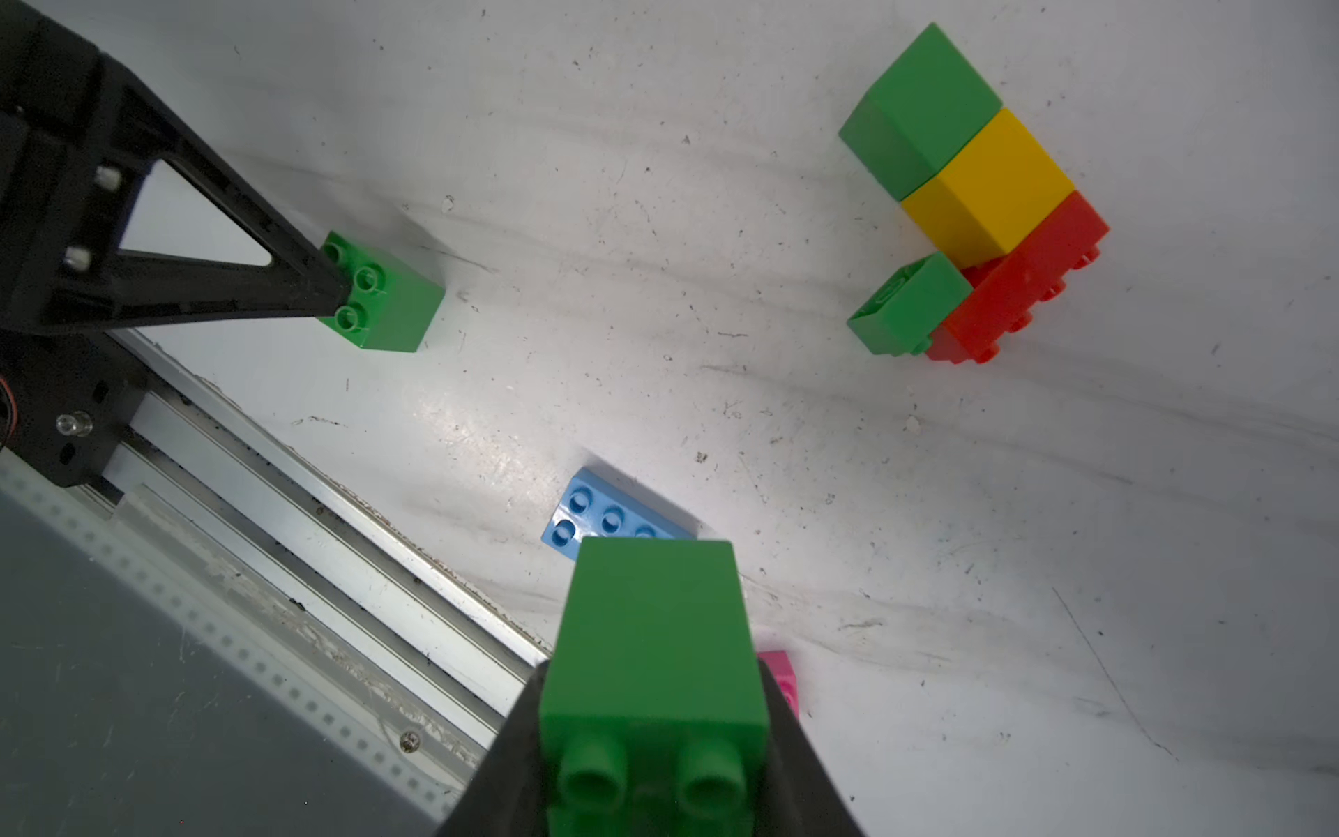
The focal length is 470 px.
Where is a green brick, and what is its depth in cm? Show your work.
Position in the image: (932, 102)
Edges: (881, 77), (957, 153)
Size in the image = sqrt((957 - 881)**2 + (153 - 77)**2) = 107 px
Actual size ~ 3.8 cm
Distance from the camera = focal length * actual size / size in the image = 470 * 3.8 / 107 = 16.7 cm
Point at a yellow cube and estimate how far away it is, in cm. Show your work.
Position in the image: (997, 190)
Edges: (954, 158), (1026, 236)
Size in the image = sqrt((1026 - 954)**2 + (236 - 158)**2) = 106 px
Actual size ~ 3.8 cm
Distance from the camera = focal length * actual size / size in the image = 470 * 3.8 / 106 = 16.8 cm
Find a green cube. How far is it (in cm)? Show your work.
Position in the image: (388, 312)
Edges: (349, 340), (391, 255)
Size in the image = sqrt((391 - 349)**2 + (340 - 255)**2) = 95 px
Actual size ~ 3.6 cm
Distance from the camera = focal length * actual size / size in the image = 470 * 3.6 / 95 = 17.8 cm
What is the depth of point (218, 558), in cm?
23.5
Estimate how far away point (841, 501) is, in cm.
21.6
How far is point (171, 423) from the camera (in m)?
0.234
